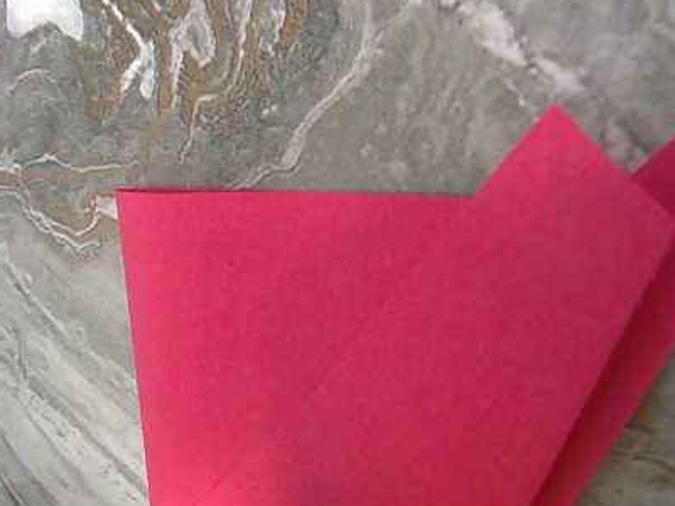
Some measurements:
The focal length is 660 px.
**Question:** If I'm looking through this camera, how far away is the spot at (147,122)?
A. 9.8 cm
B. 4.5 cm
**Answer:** A

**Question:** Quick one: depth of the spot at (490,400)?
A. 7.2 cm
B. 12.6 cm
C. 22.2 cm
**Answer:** A

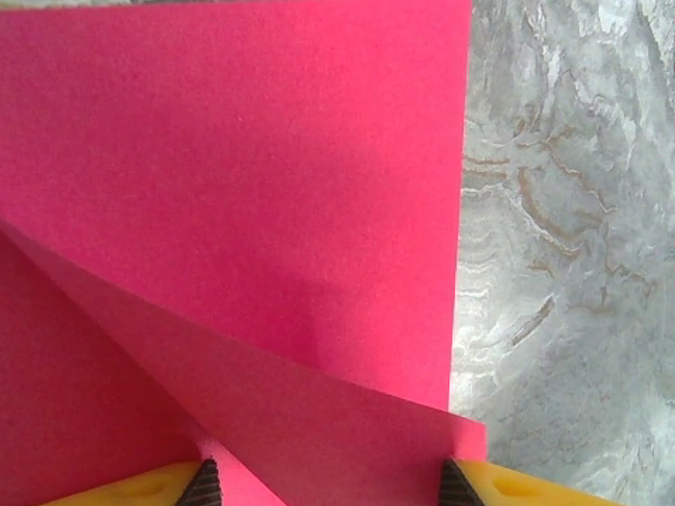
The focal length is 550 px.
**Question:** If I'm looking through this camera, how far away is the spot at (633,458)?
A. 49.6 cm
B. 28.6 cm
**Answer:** B

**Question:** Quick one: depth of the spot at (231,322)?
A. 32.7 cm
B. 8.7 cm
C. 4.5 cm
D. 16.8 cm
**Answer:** B

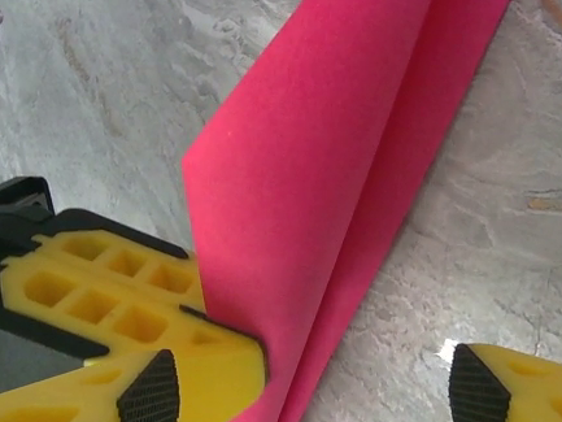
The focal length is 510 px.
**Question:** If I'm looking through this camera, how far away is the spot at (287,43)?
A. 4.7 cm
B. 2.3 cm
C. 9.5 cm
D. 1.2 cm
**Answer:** C

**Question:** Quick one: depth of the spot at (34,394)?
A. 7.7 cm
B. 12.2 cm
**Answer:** A

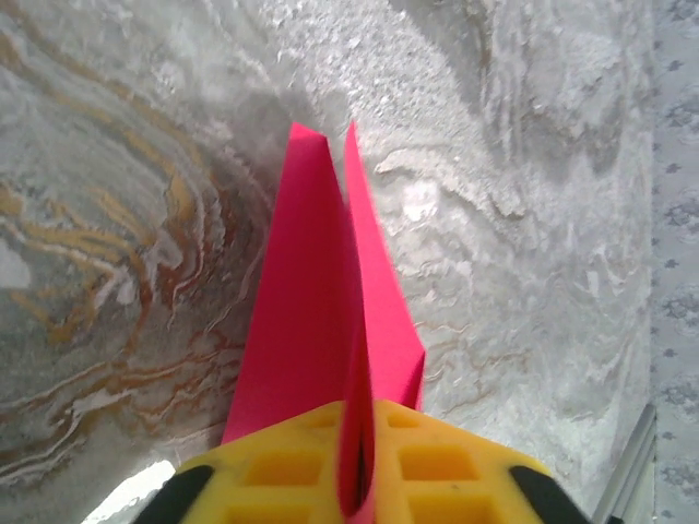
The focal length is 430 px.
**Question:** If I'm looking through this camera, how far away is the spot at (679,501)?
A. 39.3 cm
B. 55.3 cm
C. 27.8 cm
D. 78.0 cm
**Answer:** B

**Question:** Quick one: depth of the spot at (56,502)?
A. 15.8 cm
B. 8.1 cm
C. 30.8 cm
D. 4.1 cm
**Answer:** B

